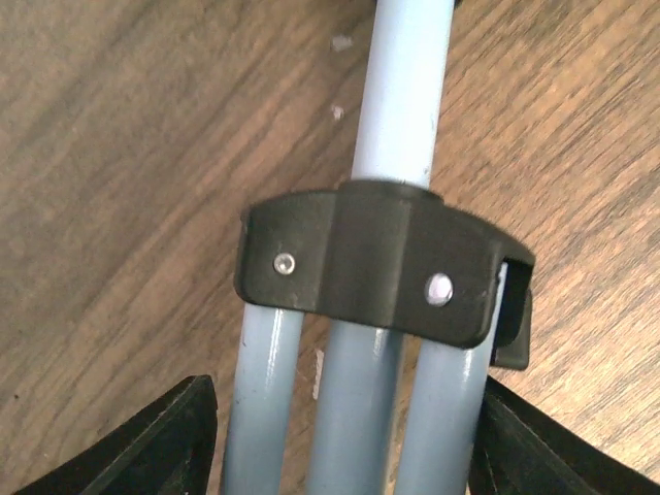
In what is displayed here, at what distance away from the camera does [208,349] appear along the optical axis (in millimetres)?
144

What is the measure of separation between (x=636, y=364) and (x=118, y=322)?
0.567ft

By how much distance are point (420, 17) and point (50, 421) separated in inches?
7.58

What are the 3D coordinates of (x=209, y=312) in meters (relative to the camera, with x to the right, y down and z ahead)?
(-0.044, 0.022, 0.144)

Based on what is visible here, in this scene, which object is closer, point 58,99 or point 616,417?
point 616,417

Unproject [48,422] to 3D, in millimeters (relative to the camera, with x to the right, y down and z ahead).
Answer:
(-114, 69, 160)

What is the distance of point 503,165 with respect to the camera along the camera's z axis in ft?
0.398

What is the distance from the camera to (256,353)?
0.272 ft

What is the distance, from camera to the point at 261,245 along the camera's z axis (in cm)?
8.1

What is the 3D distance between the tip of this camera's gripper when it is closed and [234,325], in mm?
59

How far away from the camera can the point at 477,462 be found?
8.2 centimetres

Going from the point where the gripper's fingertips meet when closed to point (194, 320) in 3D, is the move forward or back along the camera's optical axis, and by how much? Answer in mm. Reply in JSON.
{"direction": "forward", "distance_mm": 50}

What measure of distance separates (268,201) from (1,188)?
0.149 meters

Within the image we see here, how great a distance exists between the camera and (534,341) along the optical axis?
0.120m

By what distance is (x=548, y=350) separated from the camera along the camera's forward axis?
0.391 ft

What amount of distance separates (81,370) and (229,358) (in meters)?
0.064

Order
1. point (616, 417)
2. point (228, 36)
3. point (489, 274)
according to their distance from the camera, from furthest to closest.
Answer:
point (228, 36) > point (616, 417) > point (489, 274)

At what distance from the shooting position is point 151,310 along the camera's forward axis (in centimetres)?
14.9

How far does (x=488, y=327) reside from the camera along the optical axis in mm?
69

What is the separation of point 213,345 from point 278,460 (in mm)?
68

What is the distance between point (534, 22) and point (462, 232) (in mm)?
89

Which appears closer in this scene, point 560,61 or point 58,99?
point 560,61

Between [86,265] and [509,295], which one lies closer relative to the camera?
[509,295]

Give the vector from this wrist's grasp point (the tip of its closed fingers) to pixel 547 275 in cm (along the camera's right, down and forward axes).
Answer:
(6.3, -2.7, 2.4)

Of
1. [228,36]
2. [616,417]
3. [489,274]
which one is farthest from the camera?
[228,36]

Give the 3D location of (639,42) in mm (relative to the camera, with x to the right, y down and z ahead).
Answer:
(86, -59, 113)

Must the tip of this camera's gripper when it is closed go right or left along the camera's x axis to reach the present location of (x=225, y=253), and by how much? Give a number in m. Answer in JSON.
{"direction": "left", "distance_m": 0.039}
